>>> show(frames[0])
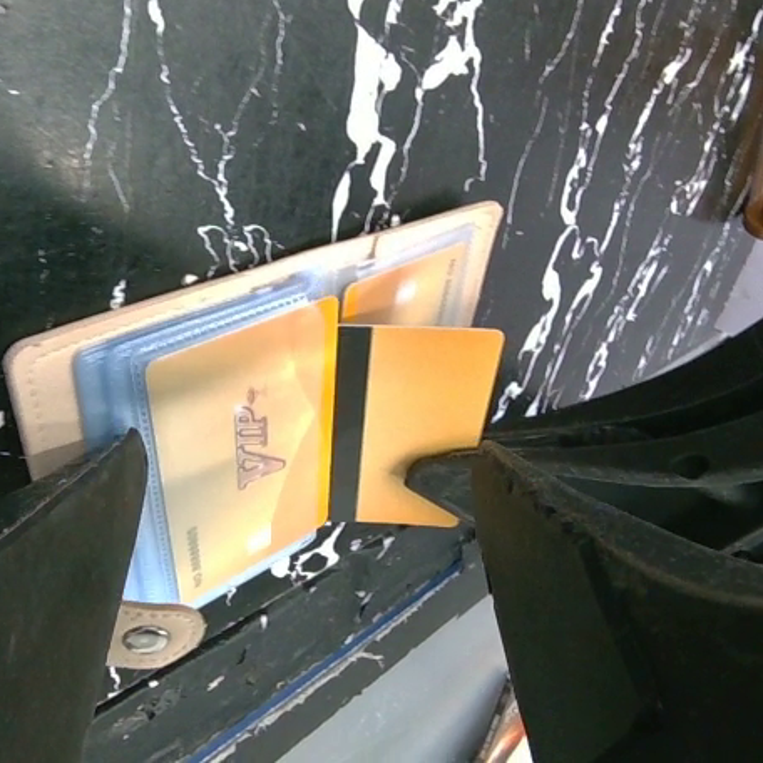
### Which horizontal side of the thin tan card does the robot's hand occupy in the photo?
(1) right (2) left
1

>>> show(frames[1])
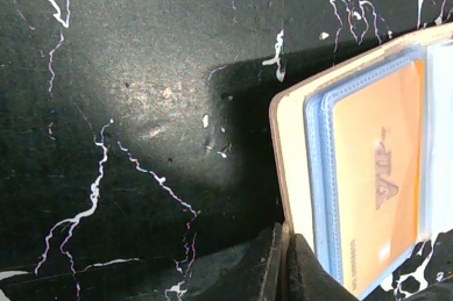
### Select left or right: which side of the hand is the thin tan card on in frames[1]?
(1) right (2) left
1

